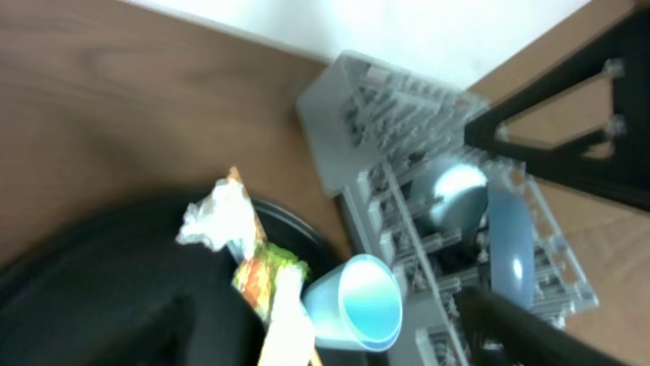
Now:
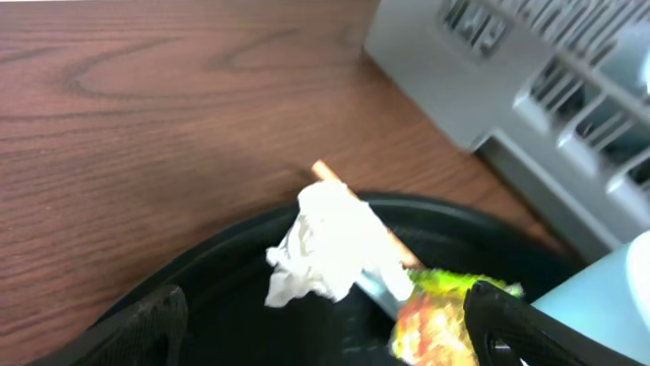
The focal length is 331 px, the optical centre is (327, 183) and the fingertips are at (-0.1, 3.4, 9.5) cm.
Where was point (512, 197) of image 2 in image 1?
[342, 230]
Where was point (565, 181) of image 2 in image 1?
[367, 231]
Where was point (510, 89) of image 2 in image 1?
[358, 170]
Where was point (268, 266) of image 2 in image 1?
[181, 220]
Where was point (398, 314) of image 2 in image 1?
[241, 263]
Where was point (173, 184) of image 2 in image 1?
[133, 155]
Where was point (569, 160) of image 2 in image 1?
[371, 220]
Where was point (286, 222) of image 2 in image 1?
[201, 195]
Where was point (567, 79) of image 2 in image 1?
[383, 175]
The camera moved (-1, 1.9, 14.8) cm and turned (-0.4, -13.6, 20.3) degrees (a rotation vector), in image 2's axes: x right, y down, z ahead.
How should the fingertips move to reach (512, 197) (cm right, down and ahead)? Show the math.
Same point in image 1: (342, 230)
Lens distortion: small
Without the rotation = (342, 230) rotated by (0.4, 13.6, -20.3) degrees = (437, 207)
Shift in x = 437 - 512 = -75 px
Pixels from centre = 437 - 327 = 110 px
Depth = (focal length · move right - pixels from centre · move ahead) / shift = (331 · (-1) - 110 · 14.8) / (-75) = (-331 - 1628) / (-75) = -1959 / (-75) = 26.1 cm
Right of the camera = (x - centre x) · depth / focal length = (512 - 327) · 26.1 / 331 = 14.6 cm
Down from the camera = (y - centre y) · depth / focal length = (197 - 183) · 26.1 / 331 = 1.1 cm
Offset = (right, down, depth) - fingertips = (14.6, 1.1, 26.1) - (-0.1, 3.4, 9.5) = (14.7, -2.3, 16.6) cm
If I closed now, would that point be between the fingertips? no
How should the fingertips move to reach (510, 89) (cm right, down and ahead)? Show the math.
Same point in image 1: (358, 170)
Lens distortion: small
Without the rotation = (358, 170) rotated by (0.4, 13.6, -20.3) degrees = (432, 142)
Shift in x = 432 - 510 = -78 px
Pixels from centre = 432 - 327 = 105 px
Depth = (focal length · move right - pixels from centre · move ahead) / shift = (331 · (-1) - 105 · 14.8) / (-78) = (-331 - 1554) / (-78) = -1885 / (-78) = 24.2 cm
Right of the camera = (x - centre x) · depth / focal length = (510 - 327) · 24.2 / 331 = 13.4 cm
Down from the camera = (y - centre y) · depth / focal length = (89 - 183) · 24.2 / 331 = -6.9 cm
Offset = (right, down, depth) - fingertips = (13.4, -6.9, 24.2) - (-0.1, 3.4, 9.5) = (13.5, -10.3, 14.7) cm
If I closed now, would that point be between the fingertips? no
